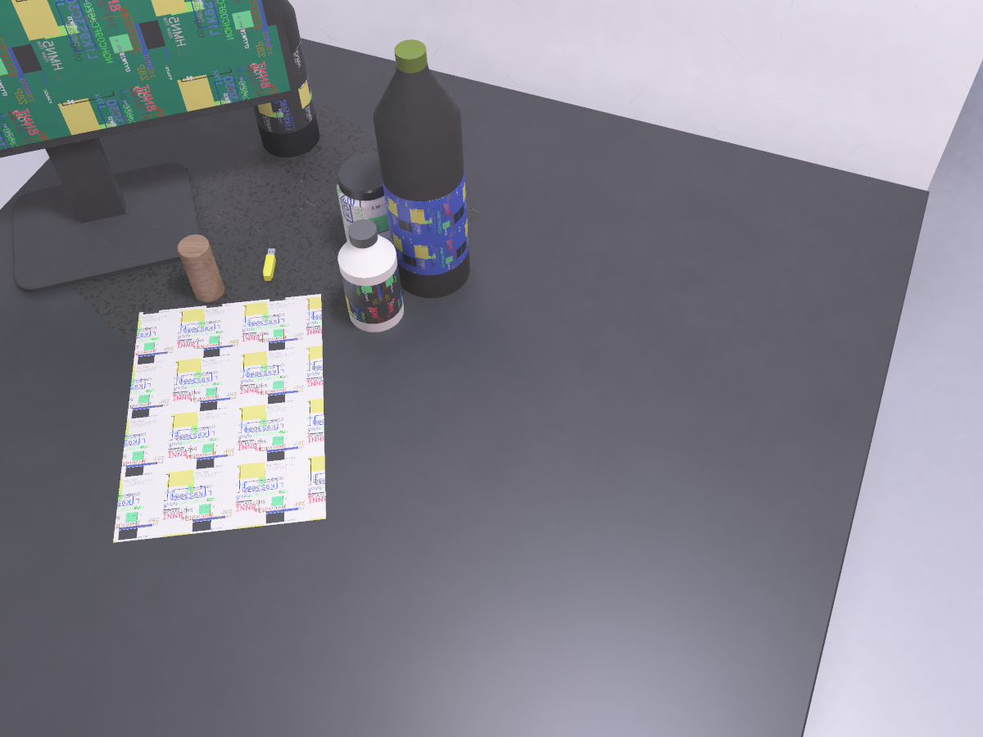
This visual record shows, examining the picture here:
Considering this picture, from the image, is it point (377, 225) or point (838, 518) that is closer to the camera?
point (838, 518)

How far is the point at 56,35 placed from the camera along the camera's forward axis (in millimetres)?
1076

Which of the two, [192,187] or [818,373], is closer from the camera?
[818,373]

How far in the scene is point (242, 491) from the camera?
106.5cm

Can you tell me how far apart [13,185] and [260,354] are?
1.58m

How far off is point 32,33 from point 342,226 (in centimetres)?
39.5

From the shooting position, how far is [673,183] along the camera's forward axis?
1.31m

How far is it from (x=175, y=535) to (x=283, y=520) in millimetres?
107

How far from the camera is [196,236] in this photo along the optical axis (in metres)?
1.17

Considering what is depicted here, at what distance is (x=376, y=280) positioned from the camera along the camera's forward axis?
1.12 metres

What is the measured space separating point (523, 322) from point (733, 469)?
288 millimetres

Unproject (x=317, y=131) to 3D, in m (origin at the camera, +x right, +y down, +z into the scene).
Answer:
(-0.228, -0.310, 1.369)

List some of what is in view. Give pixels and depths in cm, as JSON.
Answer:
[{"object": "cylinder", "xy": [201, 268], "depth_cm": 117.1}]

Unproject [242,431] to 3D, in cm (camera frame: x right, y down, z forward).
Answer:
(-26.4, 6.6, 110.9)

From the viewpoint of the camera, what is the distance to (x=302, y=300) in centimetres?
121.4

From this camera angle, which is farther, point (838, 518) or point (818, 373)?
point (818, 373)

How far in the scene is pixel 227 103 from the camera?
1.20 metres

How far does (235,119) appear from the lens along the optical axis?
4.620 feet
